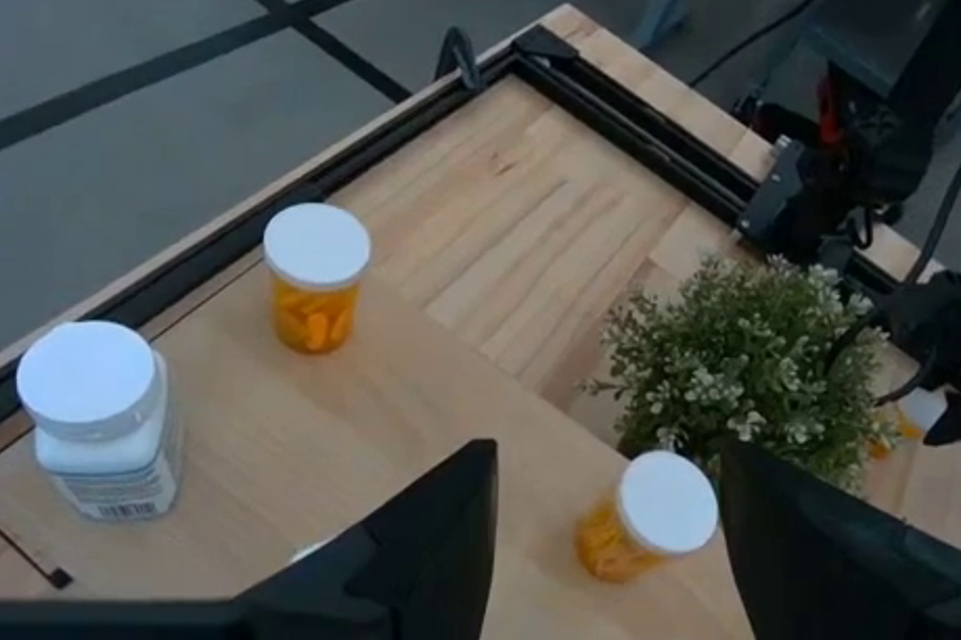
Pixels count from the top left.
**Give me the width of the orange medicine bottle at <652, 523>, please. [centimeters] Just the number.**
3.7

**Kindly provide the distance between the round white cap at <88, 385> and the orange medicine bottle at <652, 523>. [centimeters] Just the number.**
21.2

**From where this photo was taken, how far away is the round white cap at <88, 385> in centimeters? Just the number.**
22.0

